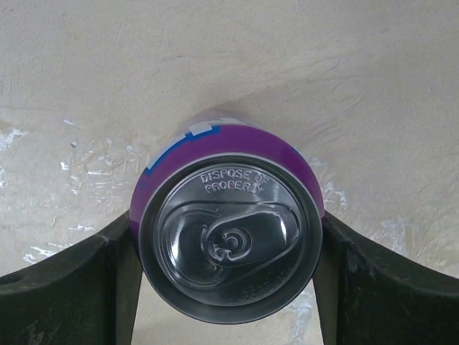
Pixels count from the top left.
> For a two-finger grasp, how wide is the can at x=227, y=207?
6.6 cm.
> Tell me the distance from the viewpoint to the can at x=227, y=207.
10.9 cm.
